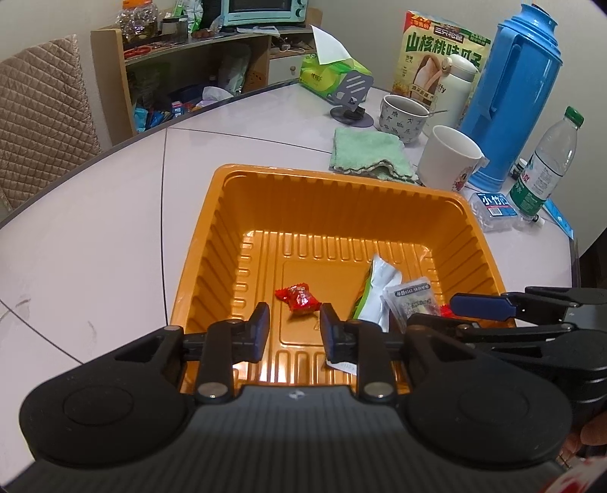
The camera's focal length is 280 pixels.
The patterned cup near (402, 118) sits 41.8 cm from the camera.
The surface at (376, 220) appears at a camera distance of 29.3 cm.
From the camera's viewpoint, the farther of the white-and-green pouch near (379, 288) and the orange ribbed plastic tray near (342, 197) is the orange ribbed plastic tray.
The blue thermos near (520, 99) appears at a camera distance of 29.1 cm.
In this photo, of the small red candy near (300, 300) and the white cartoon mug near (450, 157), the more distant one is the white cartoon mug.
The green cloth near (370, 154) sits 38.3 cm from the camera.
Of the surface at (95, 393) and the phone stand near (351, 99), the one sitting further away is the phone stand near (351, 99).
